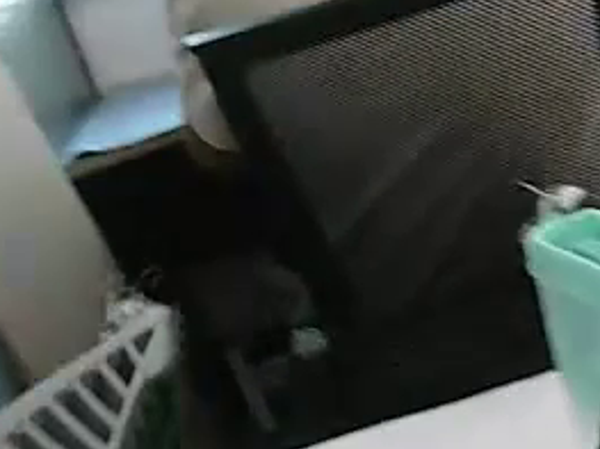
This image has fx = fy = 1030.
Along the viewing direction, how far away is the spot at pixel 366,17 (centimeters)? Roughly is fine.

That's 82 cm.

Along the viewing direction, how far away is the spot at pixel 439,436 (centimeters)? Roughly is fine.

That's 58 cm.

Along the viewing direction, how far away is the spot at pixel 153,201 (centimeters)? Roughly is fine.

That's 185 cm.

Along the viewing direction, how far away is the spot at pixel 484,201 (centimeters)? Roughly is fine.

That's 92 cm.

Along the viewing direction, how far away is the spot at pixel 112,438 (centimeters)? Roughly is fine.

That's 10 cm.

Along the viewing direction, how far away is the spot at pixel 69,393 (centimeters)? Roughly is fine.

That's 11 cm.

